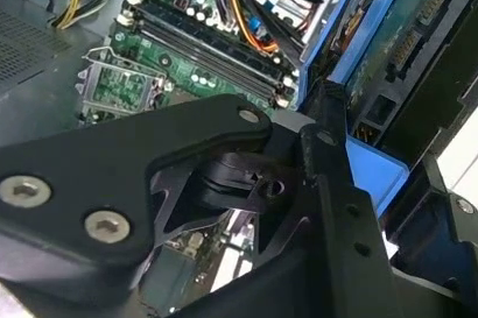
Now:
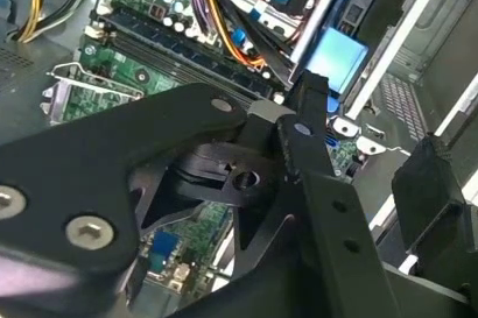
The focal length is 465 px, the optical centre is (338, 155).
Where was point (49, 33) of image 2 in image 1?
[84, 20]
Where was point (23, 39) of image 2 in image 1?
[62, 25]
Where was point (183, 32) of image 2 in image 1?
[204, 20]
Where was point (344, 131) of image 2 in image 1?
hidden
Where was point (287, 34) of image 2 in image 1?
[295, 24]
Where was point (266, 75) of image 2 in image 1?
[276, 60]
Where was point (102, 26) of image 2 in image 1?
[131, 14]
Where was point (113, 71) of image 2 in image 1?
[139, 55]
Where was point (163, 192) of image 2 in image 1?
on the gripper
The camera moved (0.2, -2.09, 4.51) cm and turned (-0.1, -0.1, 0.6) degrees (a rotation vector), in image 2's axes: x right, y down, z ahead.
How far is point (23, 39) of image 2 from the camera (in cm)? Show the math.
In image 1: (62, 25)
Lens distortion: small
With the camera's turn undone = (62, 25) rotated by (0.1, 0.1, -0.6) degrees = (62, 27)
Shift in x = 62 - 23 = 39 px
Pixels from centre = 62 - 338 = -276 px
Depth = (focal length * move right - pixels from centre * move ahead) / shift = (465 * 0.2 - (-276) * 4.51) / 39 = (93 - (-1244.76)) / 39 = 1337.76 / 39 = 34.3 cm
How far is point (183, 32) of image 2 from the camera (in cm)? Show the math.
In image 1: (204, 20)
Lens distortion: small
With the camera's turn undone = (204, 20) rotated by (0.1, 0.1, -0.6) degrees = (203, 21)
Shift in x = 203 - 183 = 20 px
Pixels from centre = 203 - 338 = -135 px
Depth = (focal length * move right - pixels from centre * move ahead) / shift = (465 * 0.2 - (-135) * 4.51) / 20 = (93 - (-608.85)) / 20 = 701.85 / 20 = 35.1 cm
